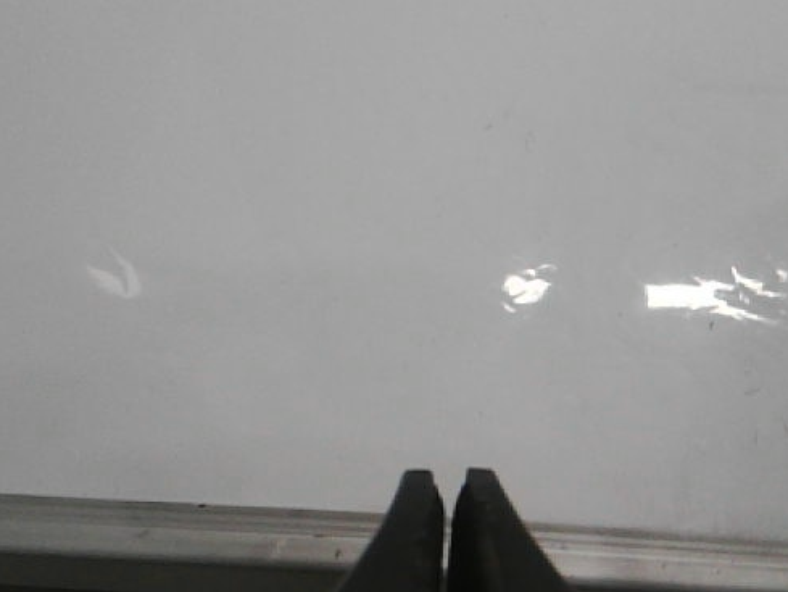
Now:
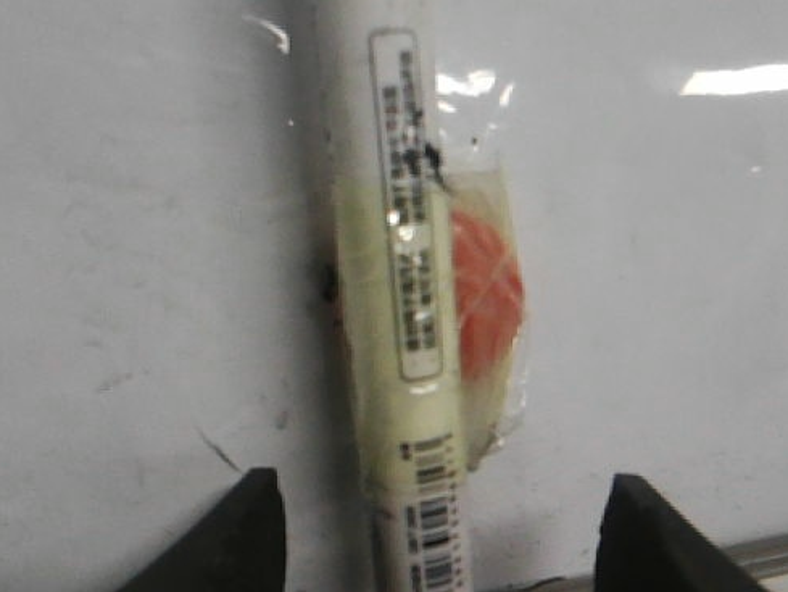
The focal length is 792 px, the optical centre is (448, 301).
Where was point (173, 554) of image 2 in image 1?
on the gripper
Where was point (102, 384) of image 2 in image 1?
[746, 392]
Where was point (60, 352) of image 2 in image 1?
[732, 375]
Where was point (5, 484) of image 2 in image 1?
[700, 430]
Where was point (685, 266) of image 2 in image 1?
out of view
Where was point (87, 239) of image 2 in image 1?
[751, 328]
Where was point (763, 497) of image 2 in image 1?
out of view
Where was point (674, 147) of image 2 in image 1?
out of view
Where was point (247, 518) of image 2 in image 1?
on the gripper
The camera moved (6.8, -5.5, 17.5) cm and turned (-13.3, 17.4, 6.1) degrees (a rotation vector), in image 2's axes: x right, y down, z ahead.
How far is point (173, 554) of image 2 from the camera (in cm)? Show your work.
Match in image 1: it moves with the camera, so can't triangulate
Estimated depth ≈ 8.6 cm
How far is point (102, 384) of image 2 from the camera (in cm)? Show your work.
Match in image 1: (746, 392)
Lens distortion: small
Corrected for the turn = (746, 392) rotated by (13.3, -17.4, -6.1) degrees = (490, 188)
Parallax in x = 490 - 102 = 388 px
Pixels from centre = 490 - 448 = 42 px
Depth = (focal length × move right - pixels from centre × move ahead) / parallax = (792 × 6.8 - 42 × 17.5) / 388 = (5385.6 - 735) / 388 = 4650.6 / 388 = 12.0 cm
